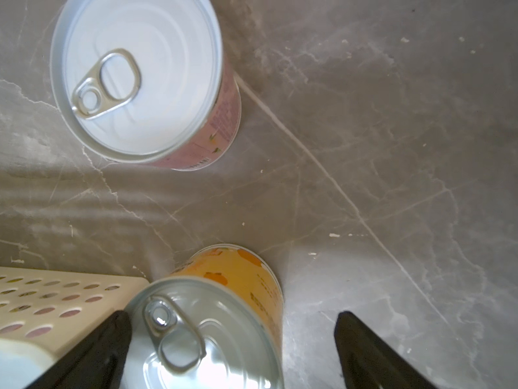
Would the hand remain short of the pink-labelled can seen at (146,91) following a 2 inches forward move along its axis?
nope
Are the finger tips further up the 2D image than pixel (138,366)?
yep
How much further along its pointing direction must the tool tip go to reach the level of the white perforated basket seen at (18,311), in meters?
about 0.022 meters
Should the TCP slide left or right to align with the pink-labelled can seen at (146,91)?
left
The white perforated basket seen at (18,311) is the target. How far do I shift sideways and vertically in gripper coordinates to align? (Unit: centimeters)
12.1 centimeters left, 2.3 centimeters down
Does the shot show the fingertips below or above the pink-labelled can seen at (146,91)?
below
